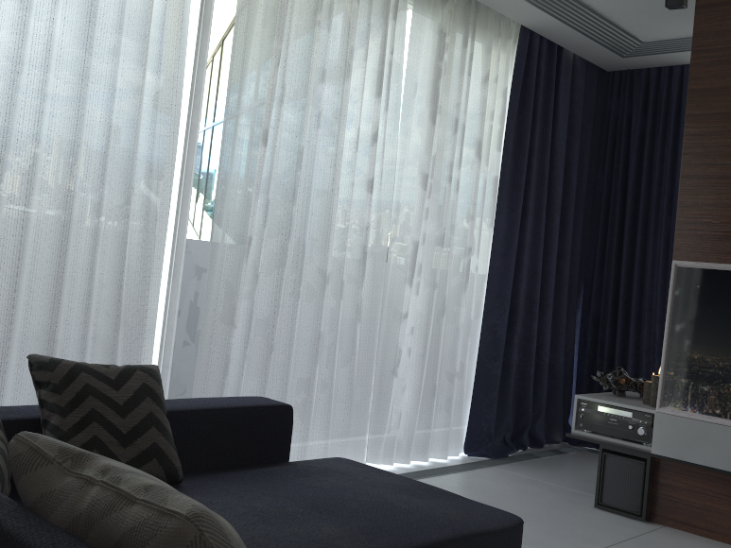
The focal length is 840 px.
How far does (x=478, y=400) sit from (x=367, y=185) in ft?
5.27

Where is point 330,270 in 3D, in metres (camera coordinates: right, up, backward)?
(-0.17, 0.02, -3.99)

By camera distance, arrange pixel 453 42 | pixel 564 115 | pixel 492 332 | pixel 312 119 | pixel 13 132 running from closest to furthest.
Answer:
pixel 13 132 < pixel 312 119 < pixel 453 42 < pixel 492 332 < pixel 564 115

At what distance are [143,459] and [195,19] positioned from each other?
195 centimetres

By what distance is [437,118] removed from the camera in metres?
4.45

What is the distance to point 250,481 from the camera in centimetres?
257

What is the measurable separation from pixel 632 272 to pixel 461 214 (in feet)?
5.04

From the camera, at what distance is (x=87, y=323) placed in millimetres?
3072

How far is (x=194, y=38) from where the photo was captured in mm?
3440

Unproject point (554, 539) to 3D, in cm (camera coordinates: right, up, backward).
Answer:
(77, -108, -346)

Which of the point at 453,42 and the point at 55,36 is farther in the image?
the point at 453,42

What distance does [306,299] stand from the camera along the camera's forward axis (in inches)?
153

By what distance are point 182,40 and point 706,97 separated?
2.39 m

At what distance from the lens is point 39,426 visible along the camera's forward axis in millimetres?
2297

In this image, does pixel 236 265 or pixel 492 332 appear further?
pixel 492 332

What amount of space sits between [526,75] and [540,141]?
429 millimetres

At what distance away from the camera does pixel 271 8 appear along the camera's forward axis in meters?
3.53

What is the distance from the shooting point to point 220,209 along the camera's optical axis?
3.43 m

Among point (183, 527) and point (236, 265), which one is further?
point (236, 265)

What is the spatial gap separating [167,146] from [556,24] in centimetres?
262

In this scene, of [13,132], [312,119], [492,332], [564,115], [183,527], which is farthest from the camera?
[564,115]

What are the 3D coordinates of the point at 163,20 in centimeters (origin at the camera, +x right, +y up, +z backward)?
(-79, 99, -318)

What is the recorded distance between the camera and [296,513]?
7.44 ft
